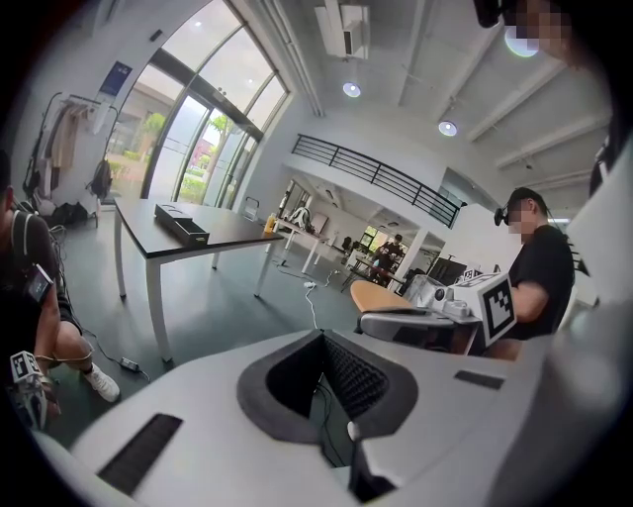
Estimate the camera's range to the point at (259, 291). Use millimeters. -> 1596mm
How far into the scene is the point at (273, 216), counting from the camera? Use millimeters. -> 1327mm
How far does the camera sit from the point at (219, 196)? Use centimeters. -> 290.5cm
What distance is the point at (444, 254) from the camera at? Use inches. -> 143.7in
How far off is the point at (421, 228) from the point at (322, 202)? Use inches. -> 247.9in
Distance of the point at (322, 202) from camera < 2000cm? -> Yep
